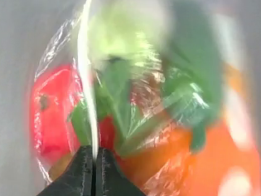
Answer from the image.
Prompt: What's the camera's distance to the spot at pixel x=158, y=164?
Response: approx. 5.9 inches

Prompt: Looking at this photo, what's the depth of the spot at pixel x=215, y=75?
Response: approx. 6.9 inches

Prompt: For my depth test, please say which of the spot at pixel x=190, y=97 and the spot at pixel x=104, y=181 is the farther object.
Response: the spot at pixel x=190, y=97

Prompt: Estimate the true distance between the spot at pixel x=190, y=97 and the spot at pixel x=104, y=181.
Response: approx. 3.0 inches

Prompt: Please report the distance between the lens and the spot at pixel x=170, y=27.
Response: approx. 6.9 inches

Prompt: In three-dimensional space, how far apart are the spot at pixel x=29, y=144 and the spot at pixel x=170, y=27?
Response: approx. 7.4 inches

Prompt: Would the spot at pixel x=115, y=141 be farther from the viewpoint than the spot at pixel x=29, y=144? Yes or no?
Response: no

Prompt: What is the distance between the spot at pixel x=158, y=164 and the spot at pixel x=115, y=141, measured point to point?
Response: approx. 0.9 inches

